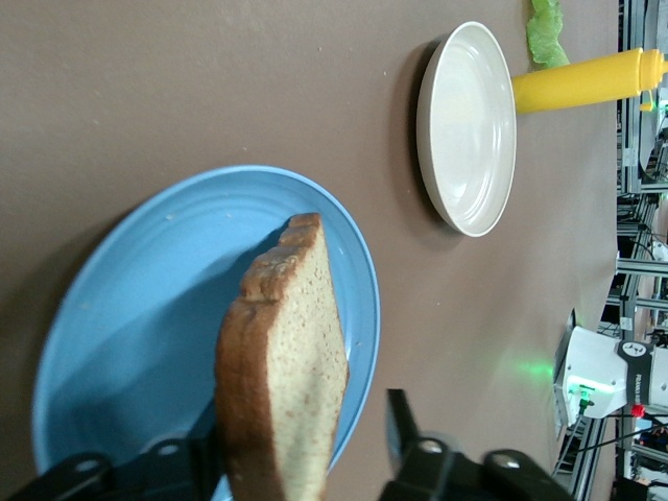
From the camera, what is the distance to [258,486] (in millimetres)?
138

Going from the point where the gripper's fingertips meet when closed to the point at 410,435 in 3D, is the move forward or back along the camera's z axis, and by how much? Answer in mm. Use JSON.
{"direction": "back", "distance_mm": 42}

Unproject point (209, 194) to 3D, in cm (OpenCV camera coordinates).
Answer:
(-6.3, -3.0, 19.8)

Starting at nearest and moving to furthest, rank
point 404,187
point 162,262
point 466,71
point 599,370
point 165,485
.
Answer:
point 165,485
point 162,262
point 404,187
point 466,71
point 599,370

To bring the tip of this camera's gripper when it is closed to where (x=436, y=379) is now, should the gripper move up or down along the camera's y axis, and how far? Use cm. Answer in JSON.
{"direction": "down", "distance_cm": 6.7}

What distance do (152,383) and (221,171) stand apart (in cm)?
10.3

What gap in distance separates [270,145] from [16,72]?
0.120m

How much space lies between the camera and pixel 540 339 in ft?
2.347

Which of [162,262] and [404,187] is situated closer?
[162,262]

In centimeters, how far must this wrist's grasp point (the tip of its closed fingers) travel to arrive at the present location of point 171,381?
7.2

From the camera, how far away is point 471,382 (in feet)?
1.597

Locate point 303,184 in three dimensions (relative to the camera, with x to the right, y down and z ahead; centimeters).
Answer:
(-2.0, -4.1, 23.6)

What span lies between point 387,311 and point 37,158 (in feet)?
0.851

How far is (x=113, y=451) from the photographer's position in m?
0.172

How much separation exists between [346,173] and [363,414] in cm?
19.2

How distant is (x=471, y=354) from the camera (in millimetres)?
481

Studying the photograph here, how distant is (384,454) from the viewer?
35.6 centimetres

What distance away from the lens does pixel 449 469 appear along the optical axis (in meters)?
0.105

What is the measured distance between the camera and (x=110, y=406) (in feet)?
0.557

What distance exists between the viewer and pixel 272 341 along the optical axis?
143 millimetres

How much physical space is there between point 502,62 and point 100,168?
0.396m

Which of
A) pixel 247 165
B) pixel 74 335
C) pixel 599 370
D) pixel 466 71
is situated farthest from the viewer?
pixel 599 370

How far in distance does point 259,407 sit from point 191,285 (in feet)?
0.274

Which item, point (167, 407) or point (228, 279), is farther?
point (228, 279)

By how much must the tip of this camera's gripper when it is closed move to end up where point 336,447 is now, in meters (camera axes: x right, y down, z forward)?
(0.010, 0.064, 0.100)

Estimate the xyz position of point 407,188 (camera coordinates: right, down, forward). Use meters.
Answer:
(0.061, -0.057, 0.350)

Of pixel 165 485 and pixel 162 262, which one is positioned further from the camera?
pixel 162 262
